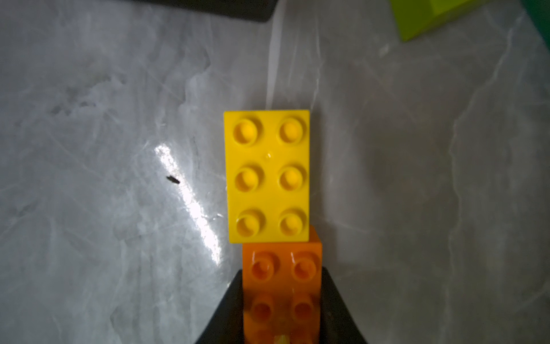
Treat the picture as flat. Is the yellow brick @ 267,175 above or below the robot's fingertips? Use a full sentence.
The yellow brick @ 267,175 appears above the robot's fingertips in the picture.
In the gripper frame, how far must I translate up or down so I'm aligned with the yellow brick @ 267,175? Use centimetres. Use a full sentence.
In the eye-in-hand camera, the up/down gap between the gripper's aim and the yellow brick @ 267,175 is 5.4 centimeters up.
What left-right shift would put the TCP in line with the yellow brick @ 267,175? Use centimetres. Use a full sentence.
The lateral move that lines the hand up with the yellow brick @ 267,175 is 0.3 centimeters left.
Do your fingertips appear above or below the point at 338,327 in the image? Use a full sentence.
The fingertips appear above the point at 338,327 in the image.
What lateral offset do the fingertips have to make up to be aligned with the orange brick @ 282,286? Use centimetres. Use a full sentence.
Relative to the jaws, the side-to-side position of the orange brick @ 282,286 is 0.3 centimeters right.
